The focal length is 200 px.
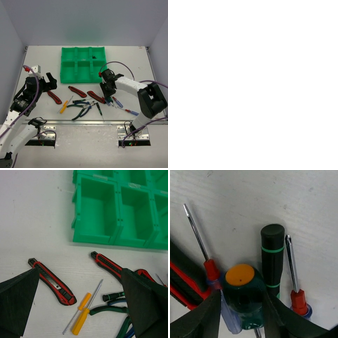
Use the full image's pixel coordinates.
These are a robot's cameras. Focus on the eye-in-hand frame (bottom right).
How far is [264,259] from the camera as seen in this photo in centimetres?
14.9

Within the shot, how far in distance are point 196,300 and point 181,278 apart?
0.085 feet

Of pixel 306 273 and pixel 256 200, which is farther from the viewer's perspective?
pixel 306 273

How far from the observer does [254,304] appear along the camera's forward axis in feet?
0.477

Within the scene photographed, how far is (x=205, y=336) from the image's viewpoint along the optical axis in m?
0.086

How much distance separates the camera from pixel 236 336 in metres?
0.213

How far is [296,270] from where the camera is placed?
0.558ft

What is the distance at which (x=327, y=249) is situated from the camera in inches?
6.34

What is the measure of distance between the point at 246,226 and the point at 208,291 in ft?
0.207

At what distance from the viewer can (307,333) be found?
6.9 cm

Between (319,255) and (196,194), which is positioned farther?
(319,255)

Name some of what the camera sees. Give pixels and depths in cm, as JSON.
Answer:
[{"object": "tabletop", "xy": [332, 191], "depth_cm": 13.8}, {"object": "orange-capped green screwdriver", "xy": [239, 278], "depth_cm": 14.3}]

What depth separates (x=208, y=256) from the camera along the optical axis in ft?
0.525

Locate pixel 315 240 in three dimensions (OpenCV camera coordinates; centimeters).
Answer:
(4.7, -1.0, 15.6)

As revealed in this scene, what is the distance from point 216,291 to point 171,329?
2.48 inches

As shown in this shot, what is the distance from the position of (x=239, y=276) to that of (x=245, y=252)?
0.023 meters

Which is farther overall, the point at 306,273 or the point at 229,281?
the point at 306,273

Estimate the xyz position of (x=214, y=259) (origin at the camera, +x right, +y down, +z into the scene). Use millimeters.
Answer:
(-32, 4, 162)
